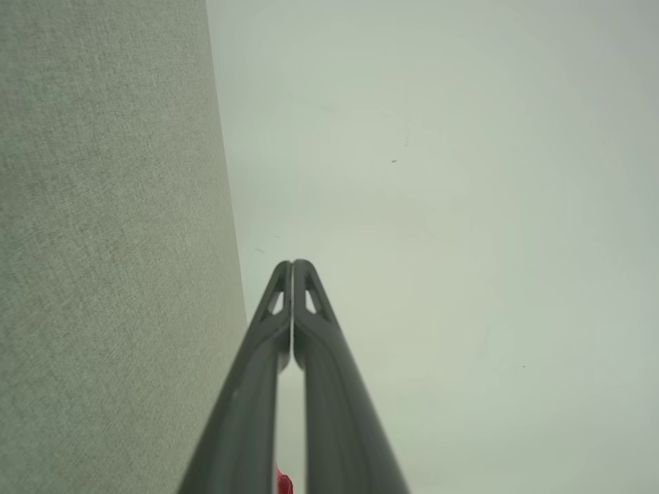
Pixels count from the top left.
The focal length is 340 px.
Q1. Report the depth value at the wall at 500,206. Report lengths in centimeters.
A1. 53.4 cm, roughly.

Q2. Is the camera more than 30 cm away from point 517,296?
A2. Yes.

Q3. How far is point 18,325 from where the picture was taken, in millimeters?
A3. Around 126 mm.

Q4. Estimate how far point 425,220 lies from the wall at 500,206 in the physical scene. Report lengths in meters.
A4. Around 0.110 m, point to point.

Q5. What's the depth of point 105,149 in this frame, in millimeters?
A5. The depth is 184 mm.

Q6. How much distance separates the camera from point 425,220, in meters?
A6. Point 425,220 sits about 0.547 m away.

